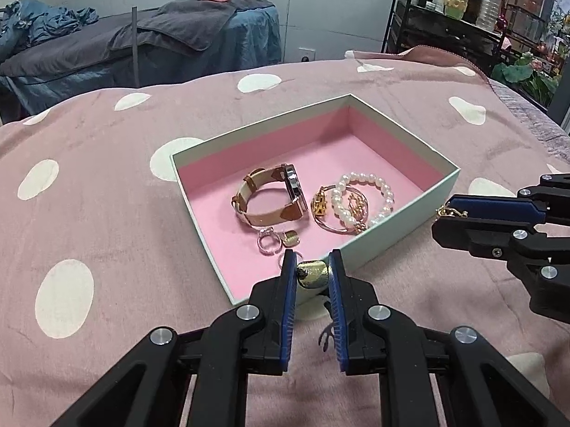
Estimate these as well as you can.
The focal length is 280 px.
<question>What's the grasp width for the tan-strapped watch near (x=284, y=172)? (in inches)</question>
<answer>2.3 inches</answer>
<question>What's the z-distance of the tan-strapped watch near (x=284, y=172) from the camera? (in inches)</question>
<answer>9.0 inches</answer>
